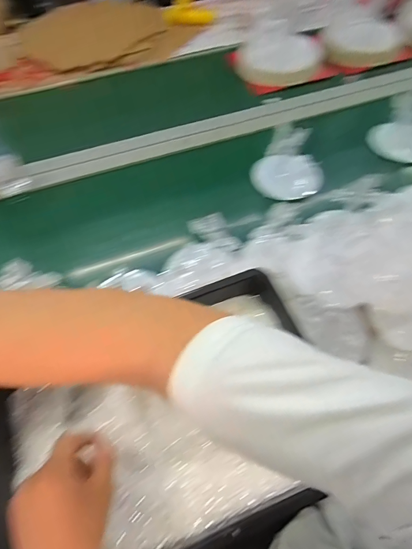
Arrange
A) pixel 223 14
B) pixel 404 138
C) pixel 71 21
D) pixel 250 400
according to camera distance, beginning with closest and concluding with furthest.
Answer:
pixel 250 400
pixel 404 138
pixel 71 21
pixel 223 14

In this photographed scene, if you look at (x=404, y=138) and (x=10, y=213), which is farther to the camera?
(x=10, y=213)

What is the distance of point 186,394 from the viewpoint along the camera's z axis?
20.5cm

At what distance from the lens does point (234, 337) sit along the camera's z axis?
8.36 inches

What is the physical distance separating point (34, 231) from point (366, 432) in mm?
889

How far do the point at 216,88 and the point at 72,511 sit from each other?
1.255m

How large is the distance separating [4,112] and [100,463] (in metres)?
0.830

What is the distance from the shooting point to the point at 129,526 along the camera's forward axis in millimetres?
375

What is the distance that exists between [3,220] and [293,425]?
0.863m

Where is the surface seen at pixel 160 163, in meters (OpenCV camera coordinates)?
(-0.112, -0.275, 0.827)

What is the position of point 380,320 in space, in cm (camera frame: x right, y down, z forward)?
(23.9, 6.3, 45.6)

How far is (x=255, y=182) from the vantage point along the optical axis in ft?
2.331

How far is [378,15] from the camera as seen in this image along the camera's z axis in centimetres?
92.3

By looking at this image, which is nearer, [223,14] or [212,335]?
[212,335]

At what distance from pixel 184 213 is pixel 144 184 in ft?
0.411

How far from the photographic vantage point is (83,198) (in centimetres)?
86.5

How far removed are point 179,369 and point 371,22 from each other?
1.172m

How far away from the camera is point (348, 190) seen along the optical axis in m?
0.582

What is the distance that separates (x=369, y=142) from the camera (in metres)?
0.758

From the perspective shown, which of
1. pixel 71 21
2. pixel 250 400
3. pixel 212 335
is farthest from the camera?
pixel 71 21

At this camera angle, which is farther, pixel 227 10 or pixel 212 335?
pixel 227 10

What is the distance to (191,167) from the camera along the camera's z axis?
811mm

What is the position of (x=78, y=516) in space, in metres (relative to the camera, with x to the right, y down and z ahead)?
(-0.112, 0.213, 0.294)
